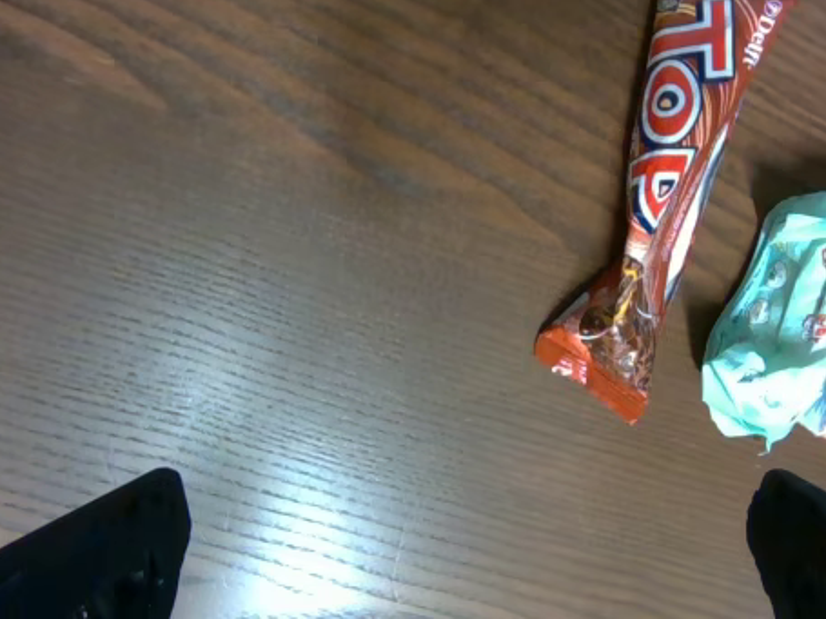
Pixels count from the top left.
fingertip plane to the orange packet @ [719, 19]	17 cm
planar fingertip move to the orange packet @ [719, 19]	right 9 cm; up 7 cm
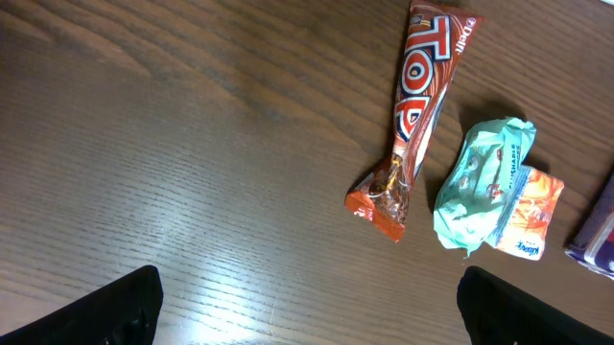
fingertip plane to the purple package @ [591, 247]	16 cm
